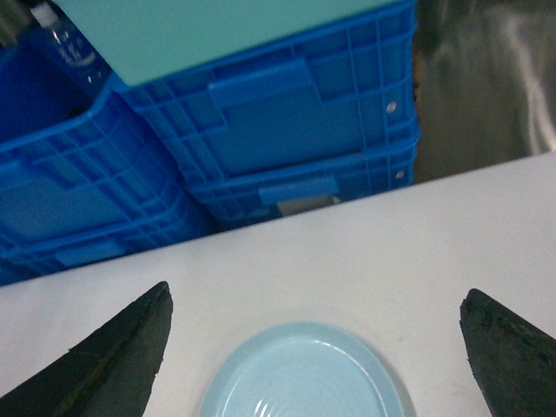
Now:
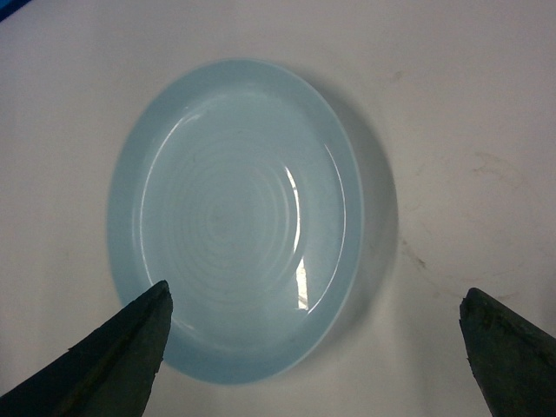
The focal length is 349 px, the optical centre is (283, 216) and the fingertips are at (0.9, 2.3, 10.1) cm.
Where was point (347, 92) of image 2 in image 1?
[374, 344]
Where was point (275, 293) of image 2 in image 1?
out of view
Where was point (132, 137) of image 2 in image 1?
[221, 366]
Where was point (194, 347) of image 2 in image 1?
out of view
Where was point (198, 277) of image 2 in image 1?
out of view
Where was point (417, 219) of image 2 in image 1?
out of view
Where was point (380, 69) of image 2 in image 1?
[391, 334]
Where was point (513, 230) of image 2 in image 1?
out of view
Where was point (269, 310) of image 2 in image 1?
out of view
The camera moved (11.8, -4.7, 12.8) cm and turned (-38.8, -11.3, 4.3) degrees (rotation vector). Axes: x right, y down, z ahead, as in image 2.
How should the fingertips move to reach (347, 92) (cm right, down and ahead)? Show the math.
Same point in image 1: (374, 344)
Lens distortion: small
Without the rotation = (374, 344) rotated by (38.8, 11.3, -4.3) degrees = (455, 87)
Parallax in x = 455 - 347 = 108 px
Pixels from centre = 455 - 283 = 172 px
Depth = (focal length × move right - pixels from centre × move ahead) / parallax = (349 × 11.8 - 172 × 12.8) / 108 = (4118.2 - 2201.6) / 108 = 1916.6 / 108 = 17.7 cm
Right of the camera = (x - centre x) × depth / focal length = (347 - 283) × 17.7 / 349 = 3.2 cm
Down from the camera = (y - centre y) × depth / focal length = (92 - 216) × 17.7 / 349 = -6.3 cm
Offset = (right, down, depth) - fingertips = (3.2, -6.3, 17.7) - (0.9, 2.3, 10.1) = (2.3, -8.6, 7.6) cm
Between the fingers? no
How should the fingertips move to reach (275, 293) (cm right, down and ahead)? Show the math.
Same point in image 1: out of view, so can't triangulate
Depth by eye ≈ 18.9 cm
Right of the camera = (x - centre x) × depth / focal length = (275 - 283) × 18.9 / 349 = -0.4 cm
Down from the camera = (y - centre y) × depth / focal length = (293 - 216) × 18.9 / 349 = 4.2 cm
Offset = (right, down, depth) - fingertips = (-0.4, 4.2, 18.9) - (0.9, 2.3, 10.1) = (-1.3, 1.9, 8.8) cm
Between the fingers? no
